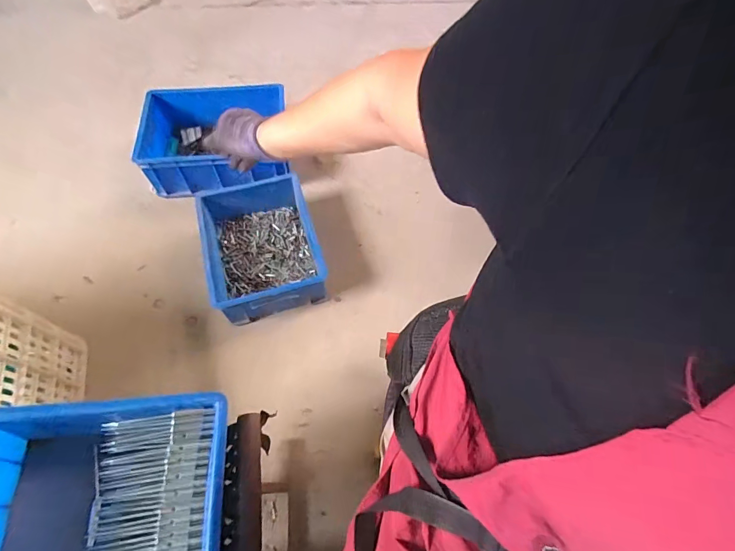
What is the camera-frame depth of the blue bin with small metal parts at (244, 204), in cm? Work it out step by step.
Edge pixels: (243, 184), (272, 314)
Actual size parallel to the image plane ≈ 34.5 cm
Size in the image = √((272 − 243)² + (314 − 184)²) = 133 px
Focal length ≈ 380 px
Depth = focal length × actual size ÷ size in the image = 380 × 34.5 ÷ 133 = 98.6 cm
